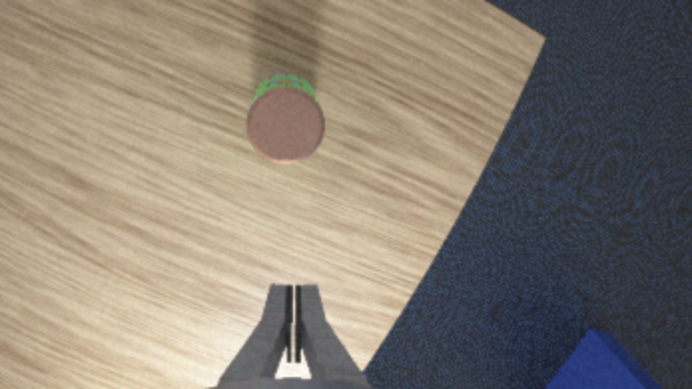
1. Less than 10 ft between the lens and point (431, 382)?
yes
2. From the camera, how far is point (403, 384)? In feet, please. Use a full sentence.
In camera coordinates, point (403, 384) has a depth of 5.1 ft.
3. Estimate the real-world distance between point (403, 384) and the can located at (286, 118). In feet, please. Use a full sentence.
Going straight from point (403, 384) to the can located at (286, 118) covers 4.6 ft.
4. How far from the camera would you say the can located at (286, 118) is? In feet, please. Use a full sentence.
The estimated depth of the can located at (286, 118) from the camera is 1.2 ft.
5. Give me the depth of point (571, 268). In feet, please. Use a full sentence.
Point (571, 268) lies at roughly 4.9 ft from the camera.
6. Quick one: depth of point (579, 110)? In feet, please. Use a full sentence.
As far as I can tell, point (579, 110) is 4.2 ft from the camera.
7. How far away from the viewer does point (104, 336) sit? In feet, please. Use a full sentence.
The depth at point (104, 336) is 1.9 ft.
